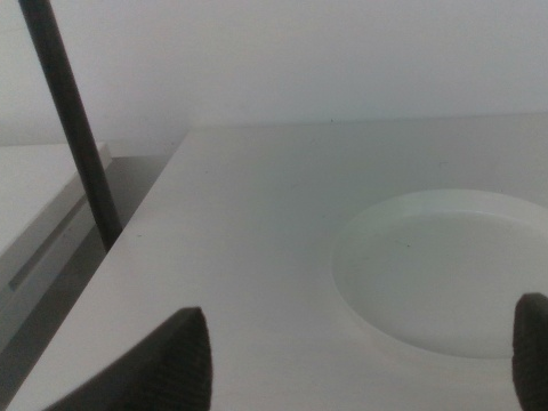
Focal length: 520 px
measured fingertip distance to the white bowl near (x=474, y=268): 277mm
the dark pole near (x=67, y=126) horizontal side vs hand: left
remaining stroke from the fingertips to the dark pole near (x=67, y=126): 286mm
